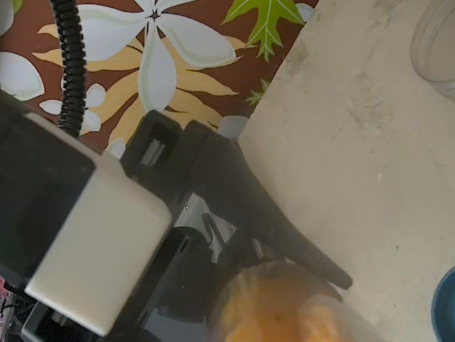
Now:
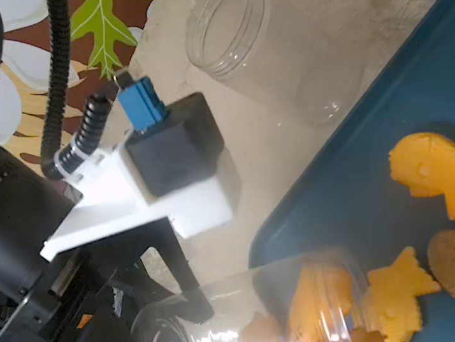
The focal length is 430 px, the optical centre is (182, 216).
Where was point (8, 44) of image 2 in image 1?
[170, 18]
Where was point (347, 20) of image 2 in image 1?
out of view
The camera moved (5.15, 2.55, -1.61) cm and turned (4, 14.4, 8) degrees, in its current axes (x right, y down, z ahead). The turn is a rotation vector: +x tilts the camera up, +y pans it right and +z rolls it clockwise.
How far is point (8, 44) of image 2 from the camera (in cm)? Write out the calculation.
In image 1: (170, 18)
Lens distortion: small, but non-square pixels can throw off triangulation
Depth ≈ 62.8 cm
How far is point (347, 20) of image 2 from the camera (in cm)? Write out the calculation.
In image 1: out of view, so can't triangulate
Depth ≈ 34.3 cm
